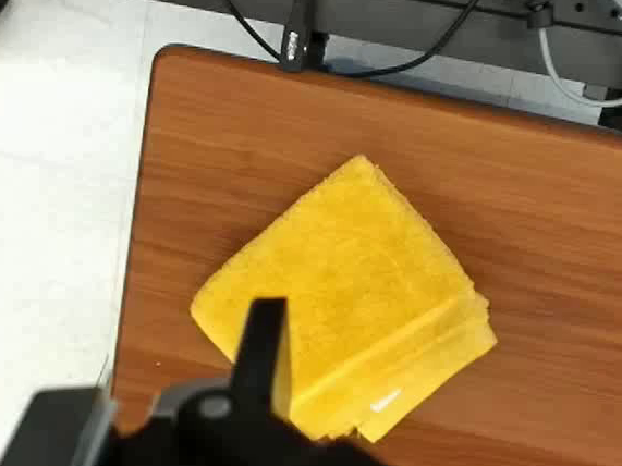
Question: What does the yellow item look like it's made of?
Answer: It looks like soft, fuzzy fabric, something like microfiber or terry.

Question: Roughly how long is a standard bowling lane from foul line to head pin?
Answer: It's 60 feet, or about 18.3 meters.

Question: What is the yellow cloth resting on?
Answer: It's lying on the brown wood-grain tabletop.

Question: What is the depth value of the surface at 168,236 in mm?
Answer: about 613 mm

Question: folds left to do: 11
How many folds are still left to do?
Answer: There are 11 folds left to do.

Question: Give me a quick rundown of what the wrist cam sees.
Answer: A folded yellow cloth lies on a brown wood-grain tabletop, with part of the dark gripper showing at the lower left. Black and light-colored cables run along the top edge, and a pale floor shows on the left.

